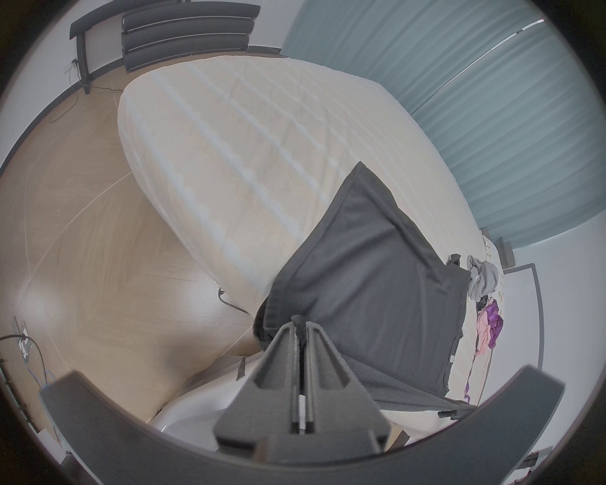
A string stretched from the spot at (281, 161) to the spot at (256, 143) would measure 5 centimetres.
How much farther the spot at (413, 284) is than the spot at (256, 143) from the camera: 7 centimetres.
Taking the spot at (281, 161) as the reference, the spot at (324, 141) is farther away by 6 centimetres.
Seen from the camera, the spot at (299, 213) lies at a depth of 22 centimetres.
